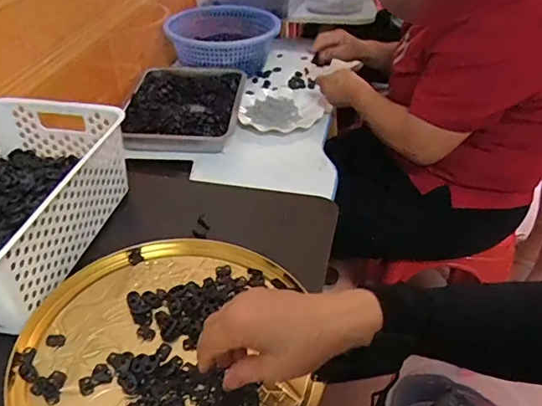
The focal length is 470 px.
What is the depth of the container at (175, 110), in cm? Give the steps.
Edges: (124, 109), (238, 108)
Physical span: about 24.3 cm
Apparent span = sqrt((238 - 124)^2 + (109 - 108)^2) = 114 px
Distance from the camera = focal length * physical span / apparent span = 470 * 24.3 / 114 = 100.2 cm
